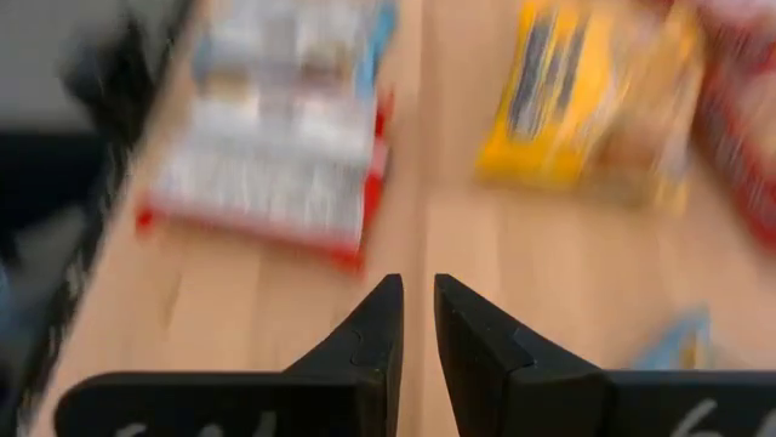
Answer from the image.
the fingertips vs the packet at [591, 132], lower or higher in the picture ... lower
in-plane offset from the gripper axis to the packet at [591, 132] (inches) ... 4 right; 1 up
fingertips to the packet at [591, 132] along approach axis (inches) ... 5
